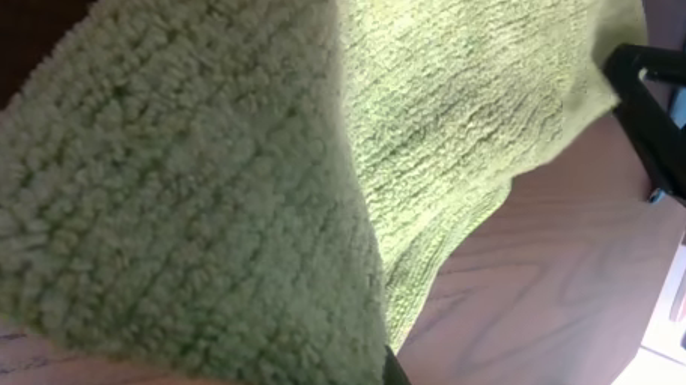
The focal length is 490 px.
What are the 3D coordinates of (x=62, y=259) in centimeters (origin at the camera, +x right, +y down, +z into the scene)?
(-4.0, 0.9, 6.9)

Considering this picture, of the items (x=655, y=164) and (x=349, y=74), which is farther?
(x=655, y=164)

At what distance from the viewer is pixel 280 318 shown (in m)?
0.083

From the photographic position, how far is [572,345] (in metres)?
0.458

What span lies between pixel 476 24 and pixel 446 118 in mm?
33

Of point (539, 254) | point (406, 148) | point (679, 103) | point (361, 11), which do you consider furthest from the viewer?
point (679, 103)

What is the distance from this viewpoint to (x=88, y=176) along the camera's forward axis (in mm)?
73

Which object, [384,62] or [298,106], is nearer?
[298,106]

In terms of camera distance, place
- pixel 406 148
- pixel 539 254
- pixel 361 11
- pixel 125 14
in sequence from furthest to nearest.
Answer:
pixel 539 254, pixel 406 148, pixel 361 11, pixel 125 14

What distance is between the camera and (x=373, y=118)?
0.140m

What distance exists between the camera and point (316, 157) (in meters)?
0.091

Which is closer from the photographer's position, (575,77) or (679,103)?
(575,77)

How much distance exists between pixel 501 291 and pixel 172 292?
23.6 cm

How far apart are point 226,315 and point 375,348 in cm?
2.6

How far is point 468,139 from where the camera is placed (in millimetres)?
172

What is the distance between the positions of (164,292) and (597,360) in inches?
25.37

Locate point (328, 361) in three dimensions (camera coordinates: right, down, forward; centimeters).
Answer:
(-0.2, 2.9, 8.2)

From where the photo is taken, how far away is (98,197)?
73mm

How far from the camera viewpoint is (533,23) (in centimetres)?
18.5

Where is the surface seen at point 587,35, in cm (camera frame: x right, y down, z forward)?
(10.9, -7.0, 21.7)

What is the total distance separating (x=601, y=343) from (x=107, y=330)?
0.626 metres

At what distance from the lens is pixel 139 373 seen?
0.388 feet
